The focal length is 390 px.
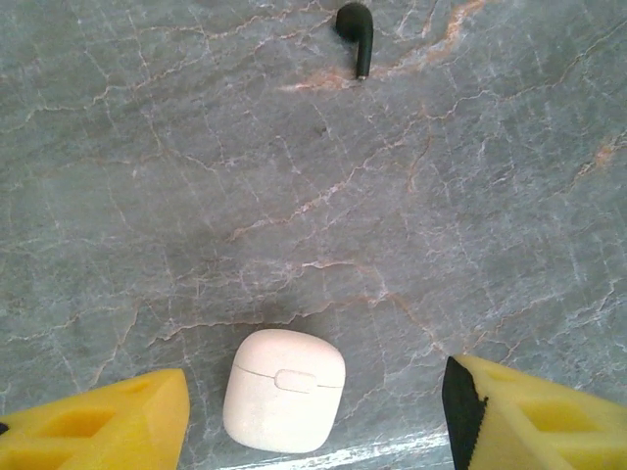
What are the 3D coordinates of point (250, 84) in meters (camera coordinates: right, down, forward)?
(-0.025, -0.066, 0.167)

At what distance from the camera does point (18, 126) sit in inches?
5.66

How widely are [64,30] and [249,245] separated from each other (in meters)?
0.11

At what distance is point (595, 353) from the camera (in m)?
0.21

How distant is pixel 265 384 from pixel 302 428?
2.4 centimetres

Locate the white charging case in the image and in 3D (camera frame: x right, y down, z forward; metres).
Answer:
[284,389], at (-0.009, 0.057, 0.143)

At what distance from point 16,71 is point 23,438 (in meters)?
0.14

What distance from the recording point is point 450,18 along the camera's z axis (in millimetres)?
195

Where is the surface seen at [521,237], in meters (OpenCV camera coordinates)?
(0.111, 0.001, 0.200)

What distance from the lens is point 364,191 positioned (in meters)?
0.18

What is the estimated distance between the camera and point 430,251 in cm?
18.6

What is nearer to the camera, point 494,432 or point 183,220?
point 494,432

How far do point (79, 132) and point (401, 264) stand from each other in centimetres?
14.7

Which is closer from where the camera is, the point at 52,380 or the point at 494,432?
the point at 494,432

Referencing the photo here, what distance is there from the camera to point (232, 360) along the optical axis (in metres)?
0.16

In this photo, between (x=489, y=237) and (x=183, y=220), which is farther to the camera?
(x=489, y=237)

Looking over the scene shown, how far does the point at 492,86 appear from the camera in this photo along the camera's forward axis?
0.654 feet

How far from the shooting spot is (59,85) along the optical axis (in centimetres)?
14.8
